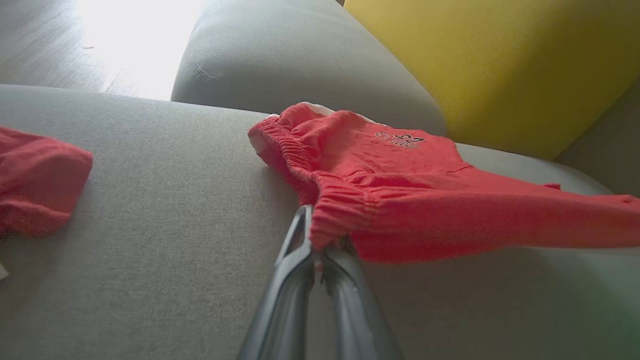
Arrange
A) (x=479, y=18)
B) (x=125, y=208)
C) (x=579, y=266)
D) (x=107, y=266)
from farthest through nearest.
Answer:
1. (x=479, y=18)
2. (x=579, y=266)
3. (x=125, y=208)
4. (x=107, y=266)

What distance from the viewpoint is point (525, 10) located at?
523mm

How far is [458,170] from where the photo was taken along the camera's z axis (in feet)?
0.785

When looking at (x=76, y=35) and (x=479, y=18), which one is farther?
(x=76, y=35)

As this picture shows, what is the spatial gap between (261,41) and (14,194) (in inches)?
18.94

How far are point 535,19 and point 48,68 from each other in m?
1.355

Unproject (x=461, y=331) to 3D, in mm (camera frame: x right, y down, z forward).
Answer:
(94, 101, 174)

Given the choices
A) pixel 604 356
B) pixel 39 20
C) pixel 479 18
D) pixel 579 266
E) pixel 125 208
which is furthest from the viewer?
pixel 39 20

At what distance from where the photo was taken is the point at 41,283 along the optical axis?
0.126 meters

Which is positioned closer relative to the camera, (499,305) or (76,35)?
(499,305)

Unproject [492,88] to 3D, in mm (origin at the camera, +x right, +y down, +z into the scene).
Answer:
(363, -194, 575)

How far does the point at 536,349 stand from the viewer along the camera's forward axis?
0.181 meters

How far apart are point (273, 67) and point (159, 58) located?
925mm

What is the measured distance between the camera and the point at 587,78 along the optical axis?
529 mm

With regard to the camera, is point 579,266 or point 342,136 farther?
point 579,266

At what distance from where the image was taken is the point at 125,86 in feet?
2.997

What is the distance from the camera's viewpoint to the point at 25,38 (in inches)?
36.93

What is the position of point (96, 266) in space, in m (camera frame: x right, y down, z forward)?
(-0.121, 0.047, 0.140)

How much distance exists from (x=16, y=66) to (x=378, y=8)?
1247 millimetres

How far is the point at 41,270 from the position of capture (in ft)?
0.426

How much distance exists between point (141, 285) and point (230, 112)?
210mm

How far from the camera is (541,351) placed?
0.180 m

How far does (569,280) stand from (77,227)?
0.395m
